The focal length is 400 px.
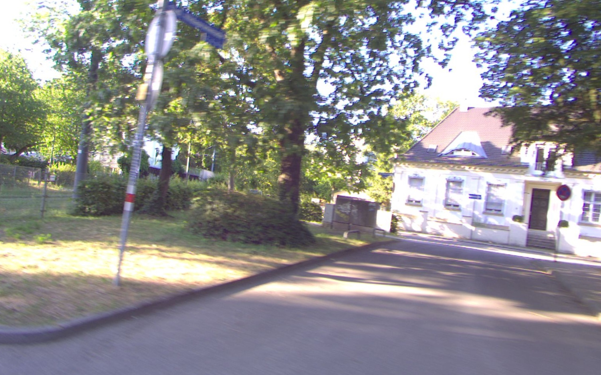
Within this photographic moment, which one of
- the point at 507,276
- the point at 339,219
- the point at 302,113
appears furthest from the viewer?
the point at 339,219

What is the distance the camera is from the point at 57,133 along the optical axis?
3295 centimetres

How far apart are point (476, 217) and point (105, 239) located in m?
27.6

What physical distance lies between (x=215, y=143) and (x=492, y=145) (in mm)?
24704

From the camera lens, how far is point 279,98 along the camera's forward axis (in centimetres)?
705

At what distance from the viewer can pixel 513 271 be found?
11632 millimetres

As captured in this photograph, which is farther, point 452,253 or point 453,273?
point 452,253

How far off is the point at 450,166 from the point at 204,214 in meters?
25.1

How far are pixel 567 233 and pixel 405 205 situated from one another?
10582 millimetres

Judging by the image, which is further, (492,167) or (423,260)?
(492,167)

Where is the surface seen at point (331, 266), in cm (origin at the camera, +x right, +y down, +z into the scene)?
(64, 164, 853)

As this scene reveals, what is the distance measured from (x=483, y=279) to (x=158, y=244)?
7305mm

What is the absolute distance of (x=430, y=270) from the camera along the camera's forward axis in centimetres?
973

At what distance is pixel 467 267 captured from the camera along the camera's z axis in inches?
438

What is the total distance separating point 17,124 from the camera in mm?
24273

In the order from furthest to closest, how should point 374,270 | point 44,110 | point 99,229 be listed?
point 44,110
point 99,229
point 374,270

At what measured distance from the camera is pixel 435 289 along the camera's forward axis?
7558 mm

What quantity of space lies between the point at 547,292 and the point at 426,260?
3318 mm

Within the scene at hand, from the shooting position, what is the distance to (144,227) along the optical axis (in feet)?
35.0

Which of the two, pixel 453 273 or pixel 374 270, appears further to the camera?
pixel 453 273

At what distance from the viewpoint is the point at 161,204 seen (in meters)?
13.4

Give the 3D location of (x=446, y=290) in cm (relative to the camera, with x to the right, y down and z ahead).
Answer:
(273, 187, 760)

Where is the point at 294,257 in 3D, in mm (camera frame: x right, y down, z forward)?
(-135, 1448, 8405)
